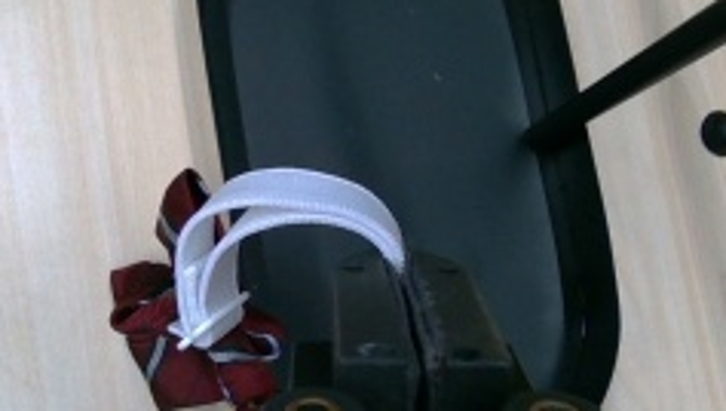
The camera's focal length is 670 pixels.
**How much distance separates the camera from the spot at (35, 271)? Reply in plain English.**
Around 10.7 inches.

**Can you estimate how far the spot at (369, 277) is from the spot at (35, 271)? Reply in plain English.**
That's roughly 8.6 inches.

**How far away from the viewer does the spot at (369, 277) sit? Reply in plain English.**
The camera is 4.1 inches from the spot at (369, 277).

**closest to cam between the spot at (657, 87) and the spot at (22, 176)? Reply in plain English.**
The spot at (22, 176), by the look of it.

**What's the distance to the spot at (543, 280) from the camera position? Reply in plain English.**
Maybe 12.2 inches.

